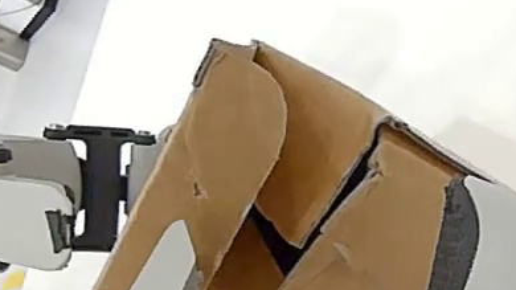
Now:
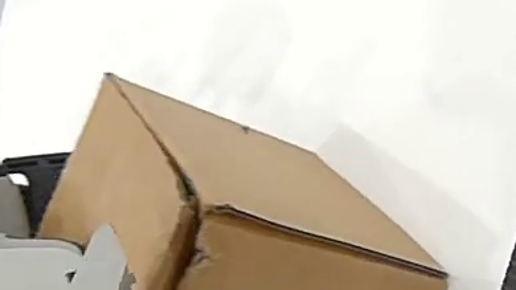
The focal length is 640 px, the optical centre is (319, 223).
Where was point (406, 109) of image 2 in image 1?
[502, 90]
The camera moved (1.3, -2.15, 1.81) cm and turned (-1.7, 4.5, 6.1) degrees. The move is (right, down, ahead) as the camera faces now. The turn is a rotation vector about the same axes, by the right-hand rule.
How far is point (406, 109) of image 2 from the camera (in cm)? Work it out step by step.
Same point in image 1: (502, 90)
Lens distortion: small
Corrected for the turn = (502, 90) rotated by (1.7, -4.5, -6.1) degrees = (434, 57)
Shift in y = 57 - 109 = -52 px
Pixels from centre = 57 - 223 = -166 px
Depth = (focal length · move down - pixels from centre · move ahead) / shift = (640 · (-2.15) - (-166) · 1.81) / (-52) = (-1376 - (-300.46)) / (-52) = -1075.54 / (-52) = 20.7 cm
